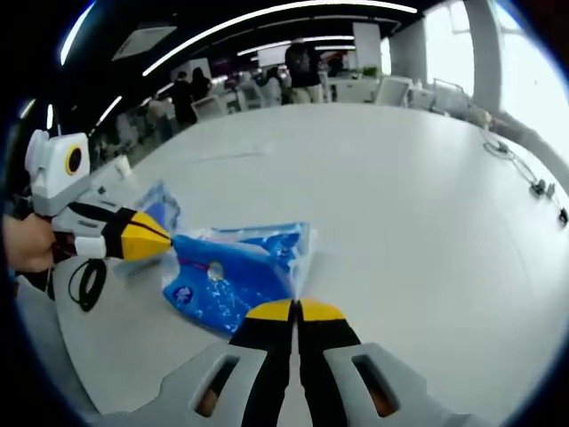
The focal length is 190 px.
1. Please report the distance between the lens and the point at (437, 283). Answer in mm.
131 mm
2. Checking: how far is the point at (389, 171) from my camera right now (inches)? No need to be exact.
11 in
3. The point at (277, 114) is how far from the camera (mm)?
682 mm
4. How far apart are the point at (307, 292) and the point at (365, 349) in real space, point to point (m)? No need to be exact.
0.10 m
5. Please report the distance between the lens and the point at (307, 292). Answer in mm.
153 mm
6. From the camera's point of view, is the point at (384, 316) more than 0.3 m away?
no
